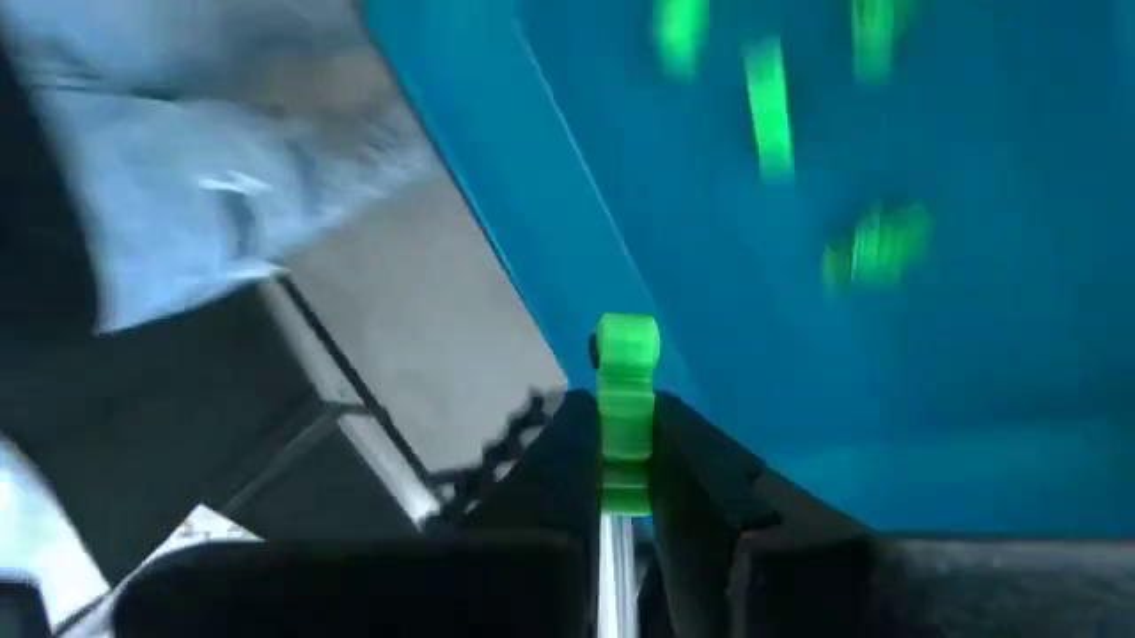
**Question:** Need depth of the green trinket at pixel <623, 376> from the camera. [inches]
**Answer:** Roughly 3.9in.

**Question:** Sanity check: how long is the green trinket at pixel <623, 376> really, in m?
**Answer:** 0.035m.

